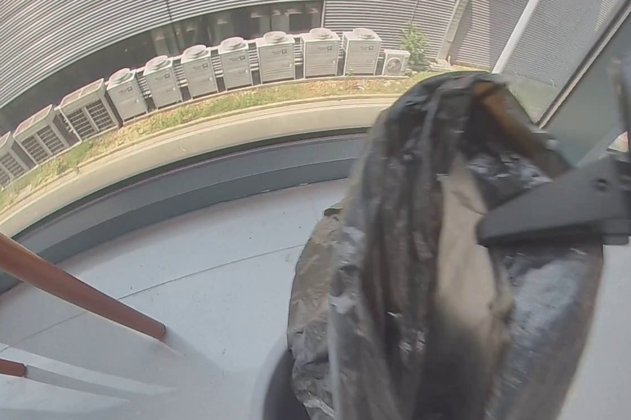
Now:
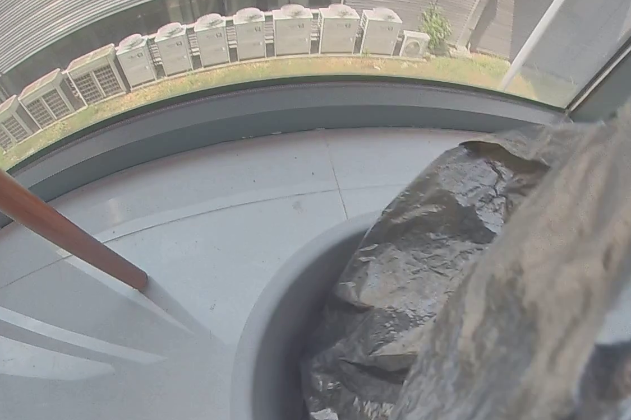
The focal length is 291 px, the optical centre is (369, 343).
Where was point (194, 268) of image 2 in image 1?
[205, 318]
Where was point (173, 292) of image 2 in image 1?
[189, 339]
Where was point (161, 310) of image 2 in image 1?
[180, 355]
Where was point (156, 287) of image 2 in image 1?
[174, 335]
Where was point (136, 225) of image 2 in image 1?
[150, 282]
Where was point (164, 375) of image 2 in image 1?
[186, 411]
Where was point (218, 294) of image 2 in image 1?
[228, 340]
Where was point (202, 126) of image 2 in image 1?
[202, 190]
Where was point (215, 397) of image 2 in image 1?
out of view
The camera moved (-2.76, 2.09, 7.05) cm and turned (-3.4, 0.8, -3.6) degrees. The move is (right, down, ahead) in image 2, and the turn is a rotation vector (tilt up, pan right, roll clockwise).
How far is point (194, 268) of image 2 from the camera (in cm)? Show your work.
Match in image 1: (205, 318)
Lens distortion: too large to triangulate
Depth ≈ 36.3 cm
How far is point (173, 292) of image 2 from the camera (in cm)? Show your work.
Match in image 1: (189, 339)
Lens distortion: too large to triangulate
Depth ≈ 35.2 cm
